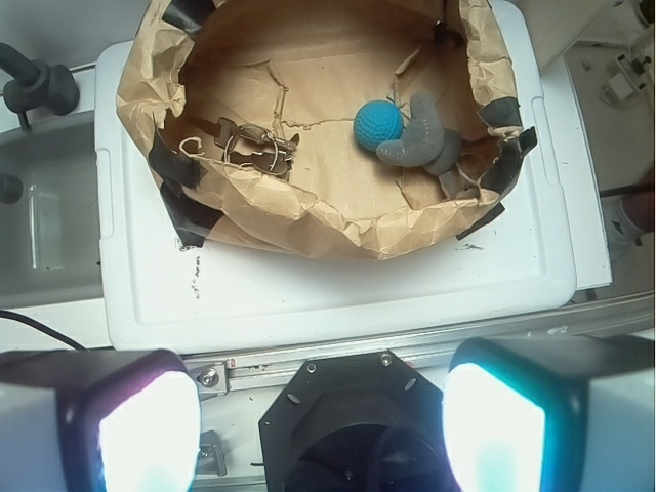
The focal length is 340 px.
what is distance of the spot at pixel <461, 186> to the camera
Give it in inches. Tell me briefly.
10.7 inches or so.
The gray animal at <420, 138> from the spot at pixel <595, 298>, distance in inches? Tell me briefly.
That's roughly 8.7 inches.
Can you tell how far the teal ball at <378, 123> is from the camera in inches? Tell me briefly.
I'd estimate 10.6 inches.
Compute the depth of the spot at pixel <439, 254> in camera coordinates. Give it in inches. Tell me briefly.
About 11.4 inches from the camera.
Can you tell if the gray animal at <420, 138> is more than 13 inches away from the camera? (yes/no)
No
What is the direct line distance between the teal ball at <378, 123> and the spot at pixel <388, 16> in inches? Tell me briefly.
My estimate is 4.3 inches.
